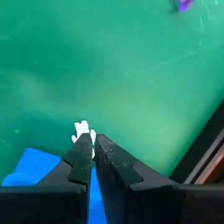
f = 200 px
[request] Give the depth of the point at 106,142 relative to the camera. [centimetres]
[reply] Approximately 9.3 cm.
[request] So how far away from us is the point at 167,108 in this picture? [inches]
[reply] Close to 8.0 in.
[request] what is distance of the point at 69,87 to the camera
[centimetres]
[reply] Somewhere near 16.5 cm.
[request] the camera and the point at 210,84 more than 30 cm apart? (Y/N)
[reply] N
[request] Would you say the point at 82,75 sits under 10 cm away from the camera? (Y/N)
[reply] N
